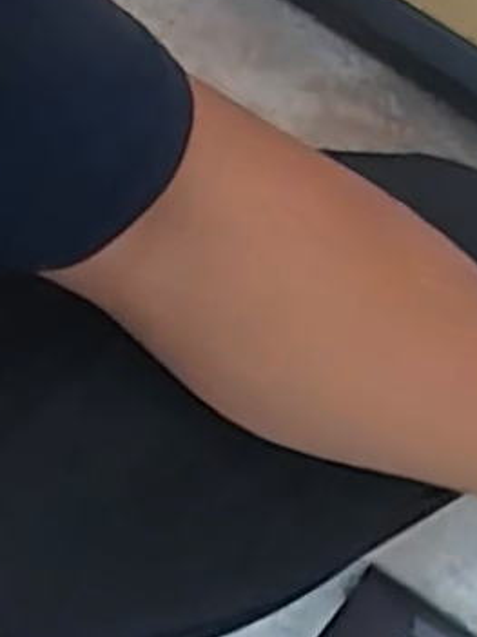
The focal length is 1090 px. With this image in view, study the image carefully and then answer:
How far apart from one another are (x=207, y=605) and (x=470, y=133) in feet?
0.945

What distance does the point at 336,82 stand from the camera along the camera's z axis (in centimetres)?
61.3

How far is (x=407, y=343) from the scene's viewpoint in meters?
0.371

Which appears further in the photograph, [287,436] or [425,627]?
[425,627]

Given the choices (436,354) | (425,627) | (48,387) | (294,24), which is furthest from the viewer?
(294,24)

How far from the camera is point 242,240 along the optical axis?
1.194 feet

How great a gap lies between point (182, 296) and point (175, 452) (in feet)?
0.390

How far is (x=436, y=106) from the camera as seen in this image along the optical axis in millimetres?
603

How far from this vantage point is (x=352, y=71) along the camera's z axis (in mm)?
613

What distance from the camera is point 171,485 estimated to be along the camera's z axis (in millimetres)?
480

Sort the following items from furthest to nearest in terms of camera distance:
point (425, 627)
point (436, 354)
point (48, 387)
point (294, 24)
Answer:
point (294, 24)
point (425, 627)
point (48, 387)
point (436, 354)

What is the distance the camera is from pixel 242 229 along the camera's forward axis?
0.362 meters

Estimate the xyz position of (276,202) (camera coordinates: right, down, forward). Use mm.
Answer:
(13, -38, 360)

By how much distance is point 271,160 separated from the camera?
1.178 ft

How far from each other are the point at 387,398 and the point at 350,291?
0.040 m

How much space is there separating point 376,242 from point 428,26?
22.8 cm

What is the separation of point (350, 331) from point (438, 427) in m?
0.046

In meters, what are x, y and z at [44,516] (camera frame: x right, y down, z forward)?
(-0.081, 0.082, 0.490)

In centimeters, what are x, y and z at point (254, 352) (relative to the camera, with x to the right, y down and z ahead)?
(0.6, 1.1, 37.9)

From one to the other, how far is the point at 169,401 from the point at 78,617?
4.06 inches

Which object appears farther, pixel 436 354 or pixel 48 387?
pixel 48 387

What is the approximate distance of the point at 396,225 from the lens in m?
0.381

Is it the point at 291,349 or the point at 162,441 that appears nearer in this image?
the point at 291,349
